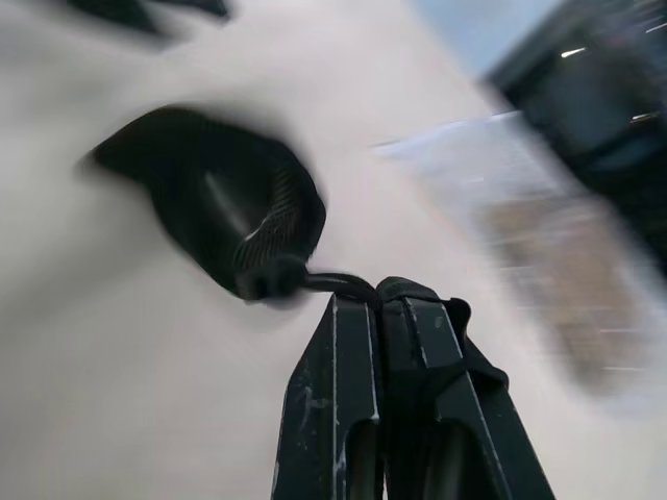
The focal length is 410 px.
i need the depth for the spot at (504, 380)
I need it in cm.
6.5 cm
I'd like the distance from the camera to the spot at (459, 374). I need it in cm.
6.3 cm
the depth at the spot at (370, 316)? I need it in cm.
7.8 cm
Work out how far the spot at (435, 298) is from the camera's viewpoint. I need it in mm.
81 mm
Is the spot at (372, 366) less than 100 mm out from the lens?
Yes
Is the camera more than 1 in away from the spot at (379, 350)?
Yes
